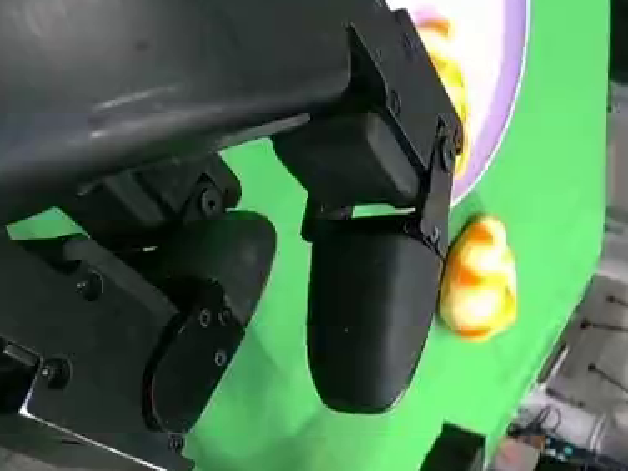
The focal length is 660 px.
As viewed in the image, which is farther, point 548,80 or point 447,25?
point 548,80

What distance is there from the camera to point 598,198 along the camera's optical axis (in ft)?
2.751

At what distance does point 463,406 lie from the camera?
24.90 inches

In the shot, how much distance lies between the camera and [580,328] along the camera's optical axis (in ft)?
9.893

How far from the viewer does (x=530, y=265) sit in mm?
688

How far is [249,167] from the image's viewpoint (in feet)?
1.075

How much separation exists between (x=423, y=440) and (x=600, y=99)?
45.0 cm

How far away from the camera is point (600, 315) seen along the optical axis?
2.985 metres

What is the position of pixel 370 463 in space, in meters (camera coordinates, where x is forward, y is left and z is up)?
(0.505, -0.045, -0.180)

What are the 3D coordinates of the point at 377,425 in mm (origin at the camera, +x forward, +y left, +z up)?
(497, -49, -147)

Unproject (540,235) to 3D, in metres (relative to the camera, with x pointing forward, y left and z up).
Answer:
(0.695, -0.245, 0.000)

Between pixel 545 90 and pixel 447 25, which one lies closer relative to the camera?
pixel 447 25

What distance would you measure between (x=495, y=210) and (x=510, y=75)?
137 millimetres

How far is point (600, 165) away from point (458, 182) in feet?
1.396

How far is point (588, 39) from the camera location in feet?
2.183

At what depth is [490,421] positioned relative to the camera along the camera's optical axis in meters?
0.711

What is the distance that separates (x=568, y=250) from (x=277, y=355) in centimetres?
52.9

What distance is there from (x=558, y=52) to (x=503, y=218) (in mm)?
166

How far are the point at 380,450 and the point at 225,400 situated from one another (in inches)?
8.09

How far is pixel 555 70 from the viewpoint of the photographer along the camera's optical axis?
24.27 inches
